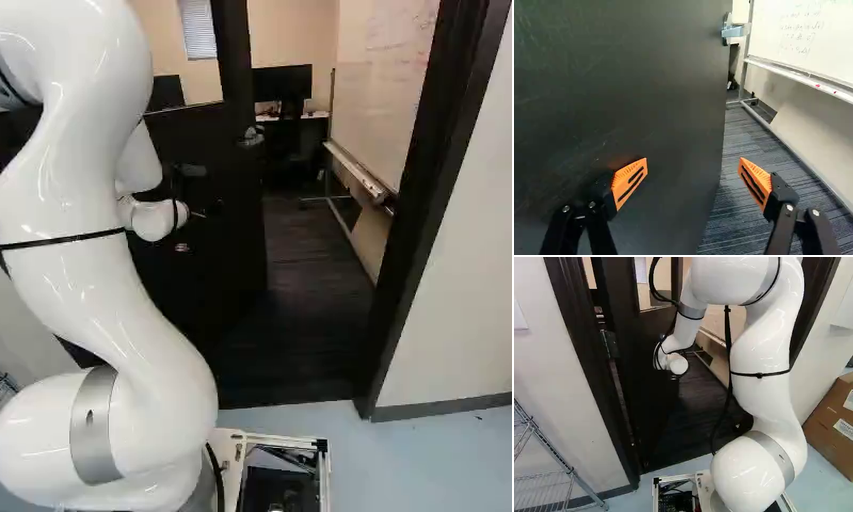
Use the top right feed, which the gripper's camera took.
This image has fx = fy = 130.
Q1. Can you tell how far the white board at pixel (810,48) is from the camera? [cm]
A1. Its depth is about 78.9 centimetres.

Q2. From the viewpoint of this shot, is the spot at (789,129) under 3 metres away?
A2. Yep.

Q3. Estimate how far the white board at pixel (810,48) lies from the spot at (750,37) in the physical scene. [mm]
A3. Roughly 812 millimetres in a straight line.

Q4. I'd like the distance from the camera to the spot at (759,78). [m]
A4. I'd estimate 1.825 metres.

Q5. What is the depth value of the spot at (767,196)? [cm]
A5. 11.4 centimetres, roughly.

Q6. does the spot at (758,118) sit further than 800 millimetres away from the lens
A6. Yep.

